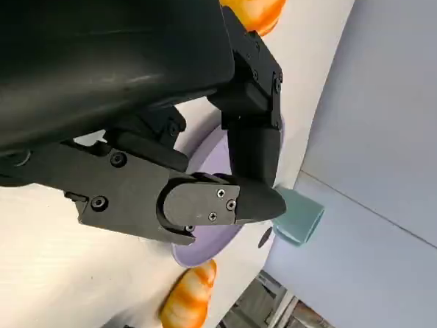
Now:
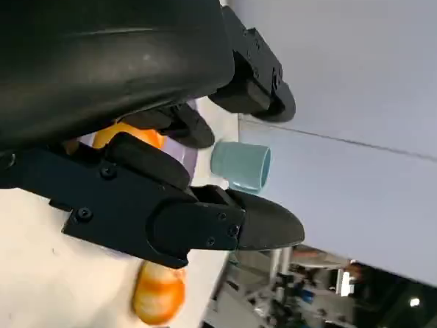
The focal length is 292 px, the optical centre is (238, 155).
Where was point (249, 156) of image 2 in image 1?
[302, 209]
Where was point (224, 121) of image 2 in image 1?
[287, 170]
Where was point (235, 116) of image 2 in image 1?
[298, 166]
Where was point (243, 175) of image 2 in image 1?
[291, 224]
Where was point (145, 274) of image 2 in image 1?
[182, 284]
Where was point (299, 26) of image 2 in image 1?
[390, 108]
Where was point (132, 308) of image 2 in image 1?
[159, 311]
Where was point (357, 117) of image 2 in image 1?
[419, 208]
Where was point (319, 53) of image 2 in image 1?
[401, 138]
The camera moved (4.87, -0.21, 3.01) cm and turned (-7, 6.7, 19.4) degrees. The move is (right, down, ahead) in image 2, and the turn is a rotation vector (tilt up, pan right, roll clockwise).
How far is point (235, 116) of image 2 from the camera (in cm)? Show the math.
Match in image 1: (298, 166)
Lens distortion: small
Corrected for the turn = (298, 166) rotated by (7, -6.7, -19.4) degrees = (258, 116)
Shift in x = 258 - 235 = 23 px
Pixels from centre = 258 - 238 = 20 px
Depth = (focal length * move right - pixels from centre * move ahead) / shift = (292 * 4.87 - 20 * 3.01) / 23 = (1422.04 - 60.2) / 23 = 1361.84 / 23 = 59.2 cm
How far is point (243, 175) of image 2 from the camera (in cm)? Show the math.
Match in image 1: (291, 224)
Lens distortion: small
Corrected for the turn = (291, 224) rotated by (7, -6.7, -19.4) degrees = (270, 172)
Shift in x = 270 - 243 = 27 px
Pixels from centre = 270 - 238 = 32 px
Depth = (focal length * move right - pixels from centre * move ahead) / shift = (292 * 4.87 - 32 * 3.01) / 27 = (1422.04 - 96.32) / 27 = 1325.72 / 27 = 49.1 cm
